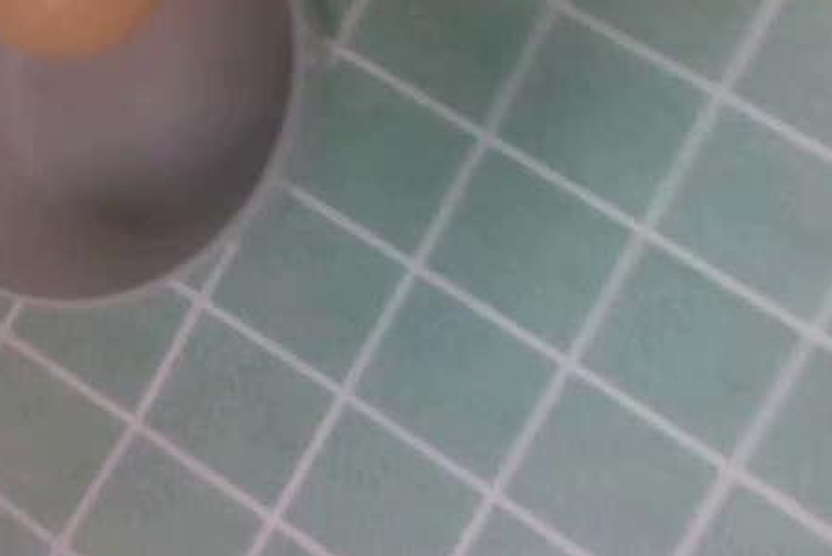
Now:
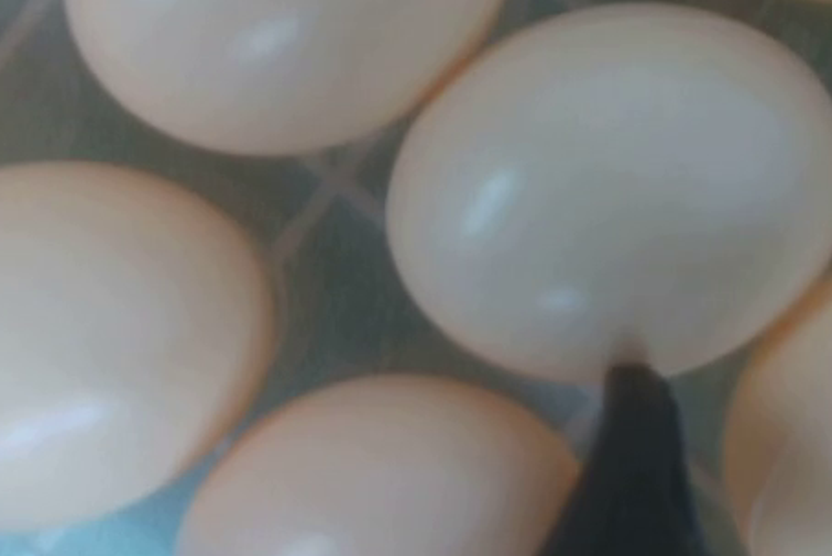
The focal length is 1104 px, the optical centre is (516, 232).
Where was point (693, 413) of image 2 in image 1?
on the gripper
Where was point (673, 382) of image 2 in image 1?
on the gripper
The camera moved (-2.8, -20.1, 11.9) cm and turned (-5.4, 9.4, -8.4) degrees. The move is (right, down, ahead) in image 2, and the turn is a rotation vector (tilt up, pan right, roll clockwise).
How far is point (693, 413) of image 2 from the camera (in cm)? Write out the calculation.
Match in image 1: it moves with the camera, so can't triangulate
Depth ~ 9.8 cm
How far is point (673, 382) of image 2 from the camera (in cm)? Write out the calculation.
Match in image 1: it moves with the camera, so can't triangulate
Depth ~ 10.6 cm
